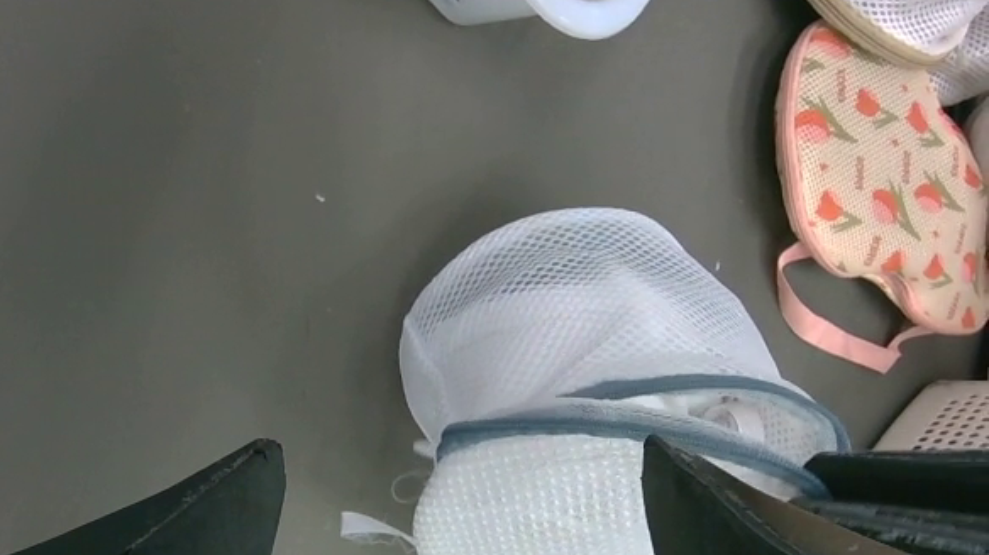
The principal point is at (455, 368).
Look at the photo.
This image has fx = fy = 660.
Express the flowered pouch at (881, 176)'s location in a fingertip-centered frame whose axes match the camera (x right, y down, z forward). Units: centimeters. [28.9, -15.0, 29.7]
